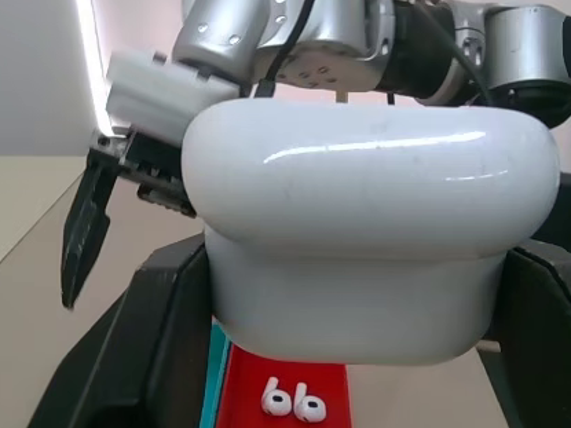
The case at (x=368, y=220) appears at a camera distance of 75 millimetres.
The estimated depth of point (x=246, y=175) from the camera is 76 millimetres.
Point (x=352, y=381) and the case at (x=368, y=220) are 285 millimetres apart.
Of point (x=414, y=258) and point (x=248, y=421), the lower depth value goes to point (x=414, y=258).
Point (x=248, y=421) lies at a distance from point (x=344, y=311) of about 241 millimetres.
